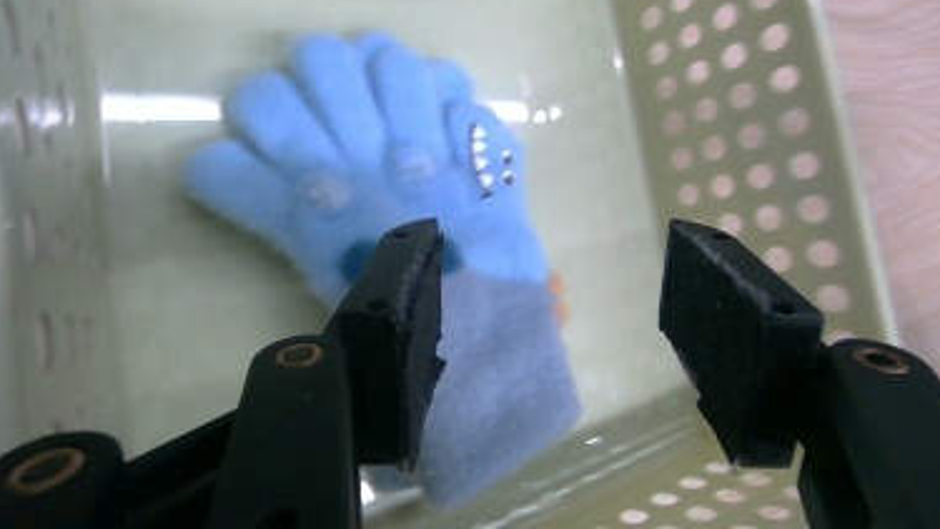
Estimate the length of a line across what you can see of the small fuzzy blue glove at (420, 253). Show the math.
Real size ≈ 13.1 cm
Endpoints: (280, 73), (563, 435)
Size in pixels = sqrt((563 - 280)^2 + (435 - 73)^2) = 459 px
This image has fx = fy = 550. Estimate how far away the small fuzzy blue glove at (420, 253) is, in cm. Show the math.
Distance from the camera = focal length * real size / size in pixels = 550 * 13.1 / 459 = 15.7 cm
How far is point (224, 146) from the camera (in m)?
0.14
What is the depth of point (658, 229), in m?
0.23
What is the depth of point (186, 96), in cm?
15.2
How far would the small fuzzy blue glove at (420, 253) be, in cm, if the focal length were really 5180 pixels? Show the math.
Distance from the camera = focal length * real size / size in pixels = 5180 * 13.1 / 459 = 147.8 cm
